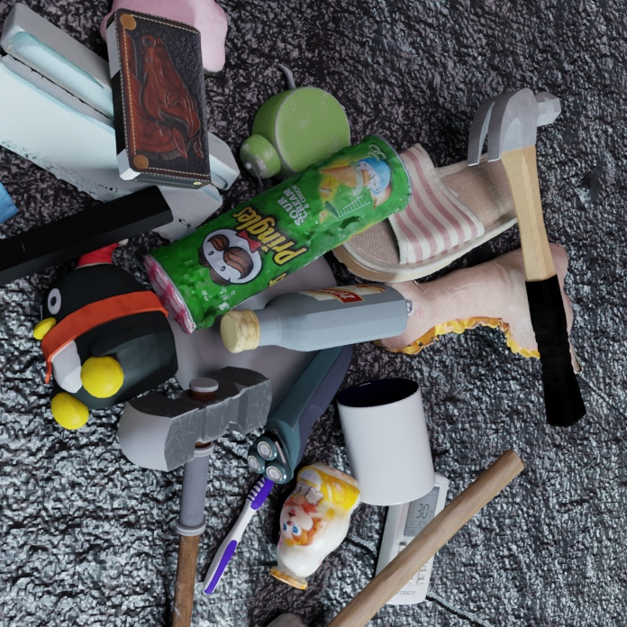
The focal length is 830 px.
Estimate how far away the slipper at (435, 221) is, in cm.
79.2
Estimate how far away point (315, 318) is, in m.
0.69
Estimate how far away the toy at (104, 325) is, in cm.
61.6
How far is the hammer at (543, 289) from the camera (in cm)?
80.4
